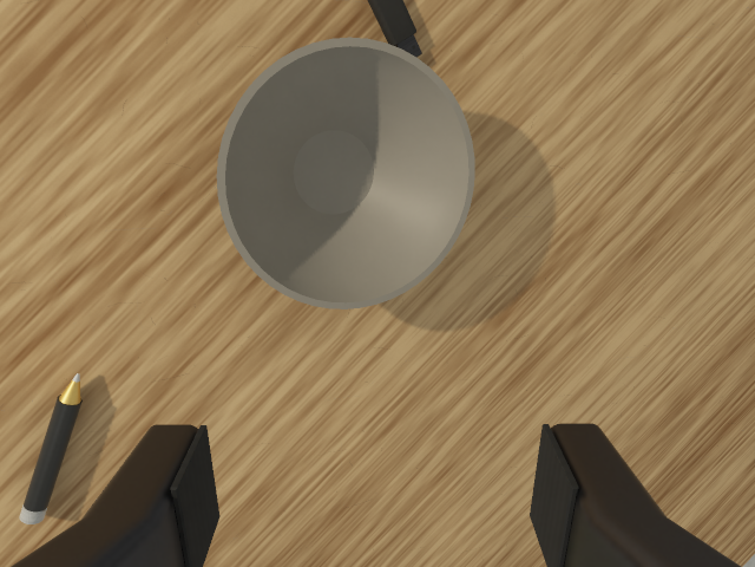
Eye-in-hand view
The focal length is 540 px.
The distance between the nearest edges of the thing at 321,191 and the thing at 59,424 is 12.4 centimeters.
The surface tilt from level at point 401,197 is 42 degrees.
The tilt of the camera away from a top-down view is 27 degrees.
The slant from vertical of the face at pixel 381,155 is 51 degrees.
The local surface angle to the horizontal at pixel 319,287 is 55 degrees.
